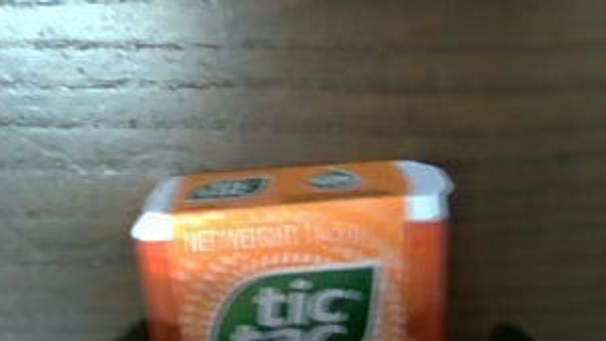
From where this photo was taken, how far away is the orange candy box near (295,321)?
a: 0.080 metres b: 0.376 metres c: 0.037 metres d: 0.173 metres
a
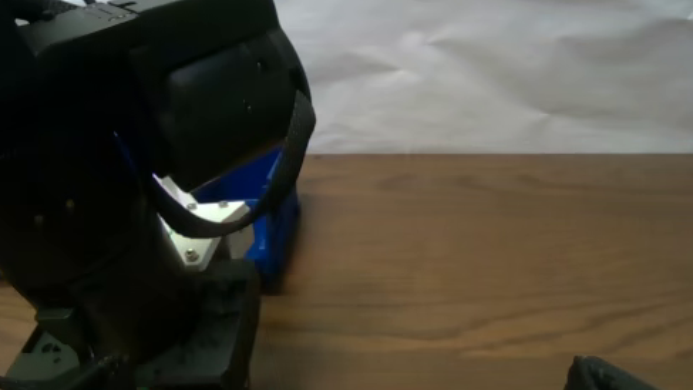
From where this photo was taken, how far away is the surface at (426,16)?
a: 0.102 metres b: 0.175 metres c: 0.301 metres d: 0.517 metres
d
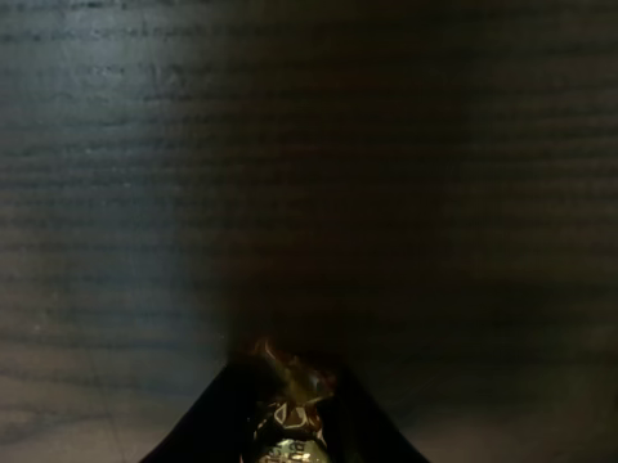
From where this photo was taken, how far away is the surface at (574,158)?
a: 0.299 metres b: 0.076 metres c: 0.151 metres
b
